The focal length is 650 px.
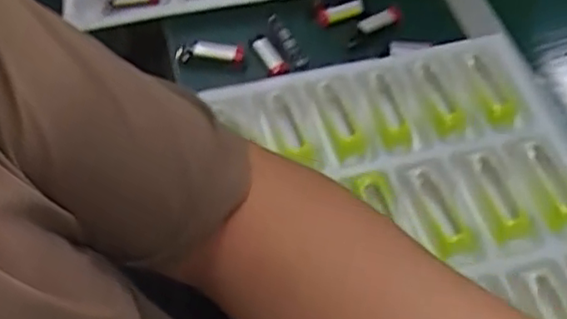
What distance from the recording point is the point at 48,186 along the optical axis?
9.80 inches

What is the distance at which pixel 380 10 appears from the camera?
0.699 meters

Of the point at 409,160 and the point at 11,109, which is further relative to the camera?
the point at 409,160

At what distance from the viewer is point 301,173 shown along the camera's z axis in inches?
13.85

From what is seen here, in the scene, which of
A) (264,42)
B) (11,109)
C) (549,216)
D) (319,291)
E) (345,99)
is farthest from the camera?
(264,42)

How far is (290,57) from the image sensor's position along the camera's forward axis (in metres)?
0.665

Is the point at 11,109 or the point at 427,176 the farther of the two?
the point at 427,176

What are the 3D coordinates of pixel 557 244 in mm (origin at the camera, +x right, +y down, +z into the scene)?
(223, 69, 529)

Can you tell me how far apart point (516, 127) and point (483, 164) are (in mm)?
52

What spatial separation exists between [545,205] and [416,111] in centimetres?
14.5

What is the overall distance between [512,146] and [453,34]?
0.162 m

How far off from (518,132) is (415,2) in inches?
7.47

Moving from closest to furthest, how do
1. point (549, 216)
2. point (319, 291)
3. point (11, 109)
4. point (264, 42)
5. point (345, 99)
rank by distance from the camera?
point (11, 109) → point (319, 291) → point (549, 216) → point (345, 99) → point (264, 42)

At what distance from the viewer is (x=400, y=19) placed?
67.3 centimetres

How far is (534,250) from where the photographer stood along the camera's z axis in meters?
0.526

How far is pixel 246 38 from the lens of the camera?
68.7cm

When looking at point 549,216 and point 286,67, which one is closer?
point 549,216

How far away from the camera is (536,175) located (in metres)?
0.546

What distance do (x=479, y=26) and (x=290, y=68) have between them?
0.776 ft

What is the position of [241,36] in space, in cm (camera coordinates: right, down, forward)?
(-4.5, -13.1, 68.9)

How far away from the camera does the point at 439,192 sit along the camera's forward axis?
1.849 ft

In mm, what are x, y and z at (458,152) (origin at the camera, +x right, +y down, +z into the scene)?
(155, -7, 576)

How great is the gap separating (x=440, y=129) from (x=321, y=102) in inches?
4.50
